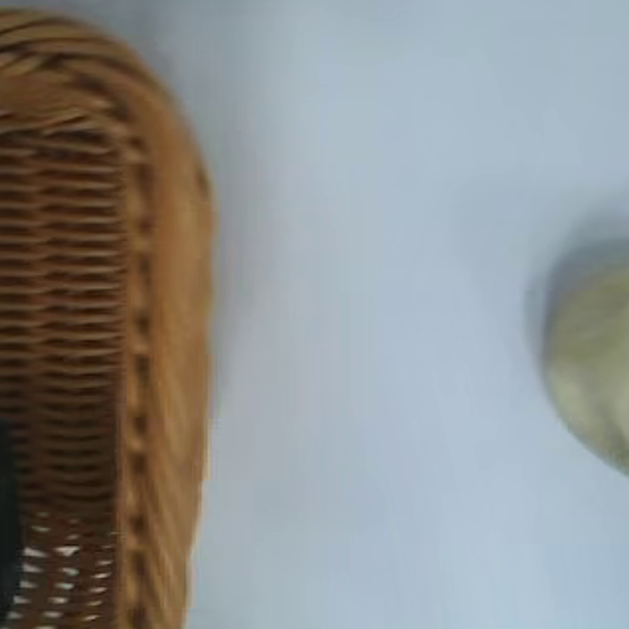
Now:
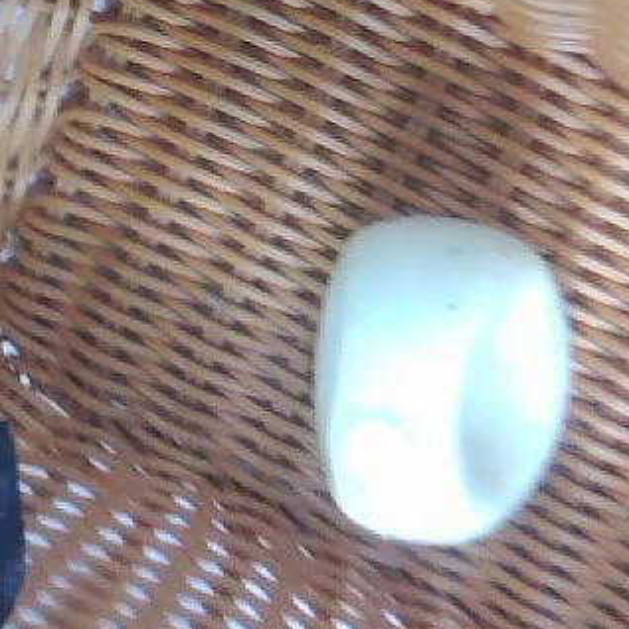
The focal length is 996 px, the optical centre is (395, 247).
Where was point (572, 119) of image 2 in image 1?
out of view
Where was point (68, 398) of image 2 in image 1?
out of view
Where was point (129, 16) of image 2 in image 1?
out of view
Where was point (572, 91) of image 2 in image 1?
out of view
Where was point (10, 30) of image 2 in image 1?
out of view
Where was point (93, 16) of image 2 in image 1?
out of view
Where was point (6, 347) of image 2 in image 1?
out of view
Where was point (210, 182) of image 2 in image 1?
out of view
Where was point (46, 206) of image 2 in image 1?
out of view
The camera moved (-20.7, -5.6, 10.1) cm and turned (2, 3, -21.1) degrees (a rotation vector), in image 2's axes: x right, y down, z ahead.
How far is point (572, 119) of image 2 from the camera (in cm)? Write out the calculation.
Match in image 1: out of view, so can't triangulate
Depth by eye ≈ 20.4 cm
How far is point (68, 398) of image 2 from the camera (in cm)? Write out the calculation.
Match in image 1: out of view, so can't triangulate
Depth by eye ≈ 23.2 cm
